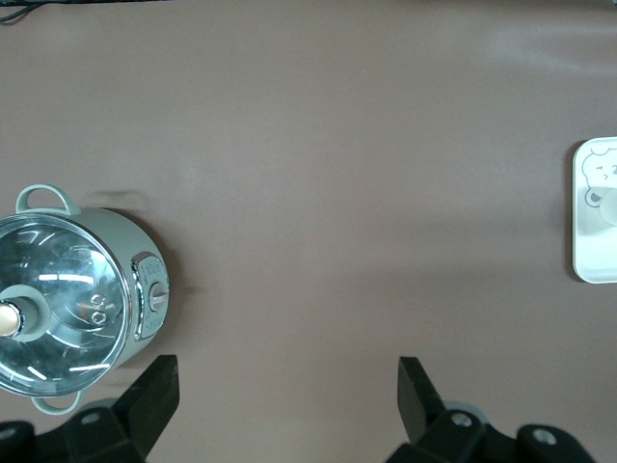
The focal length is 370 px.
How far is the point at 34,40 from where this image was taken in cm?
58.0

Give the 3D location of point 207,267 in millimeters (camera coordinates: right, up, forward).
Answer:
(-167, -51, 601)

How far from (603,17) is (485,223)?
342mm

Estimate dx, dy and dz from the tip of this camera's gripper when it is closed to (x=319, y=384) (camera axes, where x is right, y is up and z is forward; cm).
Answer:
(2.4, -18.1, 44.6)

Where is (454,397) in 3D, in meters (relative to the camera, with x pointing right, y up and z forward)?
(0.233, -0.264, 0.604)

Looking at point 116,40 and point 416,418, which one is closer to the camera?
point 416,418

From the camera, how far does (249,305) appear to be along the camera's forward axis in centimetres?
60.4

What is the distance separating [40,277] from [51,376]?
0.140 m

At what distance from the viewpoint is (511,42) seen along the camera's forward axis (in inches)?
21.89

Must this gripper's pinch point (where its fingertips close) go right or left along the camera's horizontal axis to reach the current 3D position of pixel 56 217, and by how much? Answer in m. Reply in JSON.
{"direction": "left", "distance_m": 0.311}

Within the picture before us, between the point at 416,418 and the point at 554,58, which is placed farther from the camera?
the point at 554,58

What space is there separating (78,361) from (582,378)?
0.773m

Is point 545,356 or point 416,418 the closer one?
point 416,418

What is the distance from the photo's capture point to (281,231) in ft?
1.941

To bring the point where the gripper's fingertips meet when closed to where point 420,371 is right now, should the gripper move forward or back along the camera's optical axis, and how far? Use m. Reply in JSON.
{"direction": "back", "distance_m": 0.029}

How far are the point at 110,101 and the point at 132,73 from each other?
0.056 metres

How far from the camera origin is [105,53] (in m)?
0.578

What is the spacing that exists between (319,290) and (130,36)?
0.495m

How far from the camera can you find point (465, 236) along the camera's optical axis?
1.910 ft

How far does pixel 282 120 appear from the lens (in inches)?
22.72

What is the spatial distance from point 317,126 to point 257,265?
9.32 inches

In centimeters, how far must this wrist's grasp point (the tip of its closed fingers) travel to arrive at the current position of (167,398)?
5.0

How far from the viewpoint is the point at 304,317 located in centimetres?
60.2

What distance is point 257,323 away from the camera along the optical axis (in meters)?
0.606

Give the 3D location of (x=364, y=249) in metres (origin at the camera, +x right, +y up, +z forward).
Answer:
(0.084, -0.022, 0.589)
